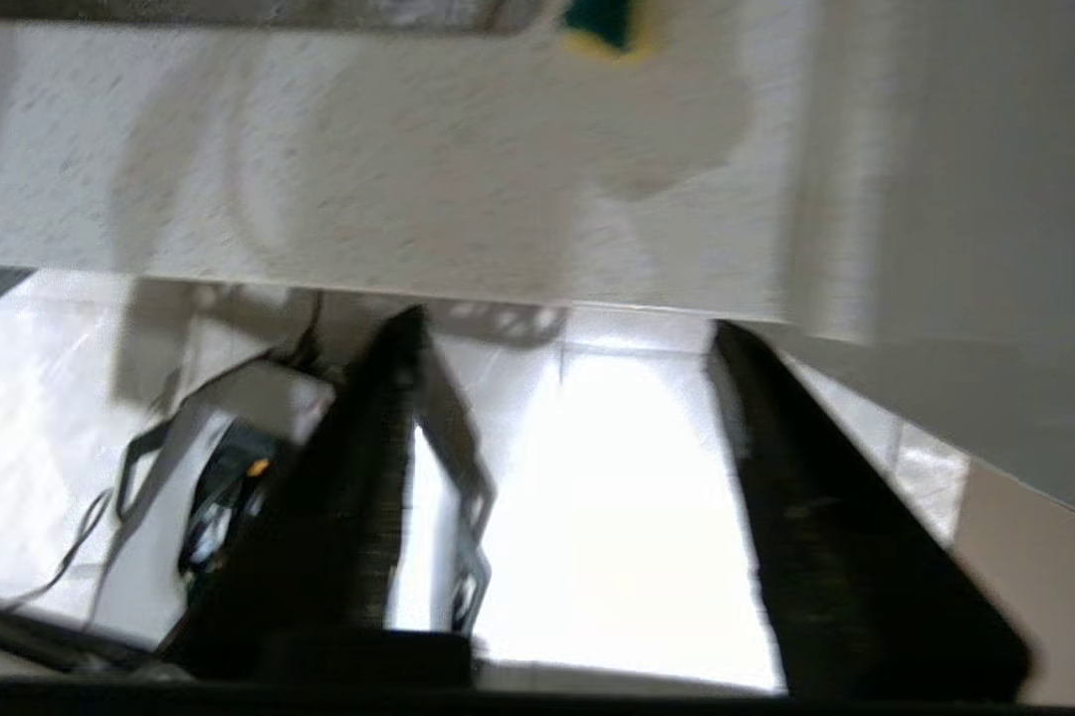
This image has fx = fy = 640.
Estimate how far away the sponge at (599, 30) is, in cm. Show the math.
Real size ≈ 3.1 cm
Edges: (564, 30), (645, 30)
Size in the image = 645 - 564 = 81 px
Distance = focal length · real size / size in the image = 640 · 3.1 / 81 = 24.5 cm
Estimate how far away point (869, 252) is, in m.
0.239
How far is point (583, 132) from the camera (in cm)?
24.9
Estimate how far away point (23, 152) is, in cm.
27.2
